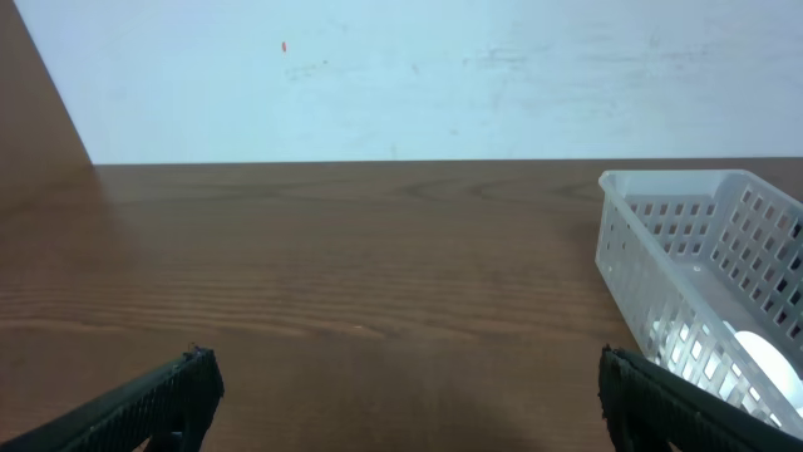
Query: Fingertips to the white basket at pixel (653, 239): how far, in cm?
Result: 25.0 centimeters
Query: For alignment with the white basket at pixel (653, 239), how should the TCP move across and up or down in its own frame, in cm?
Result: 16.9 centimeters right, 5.7 centimeters down
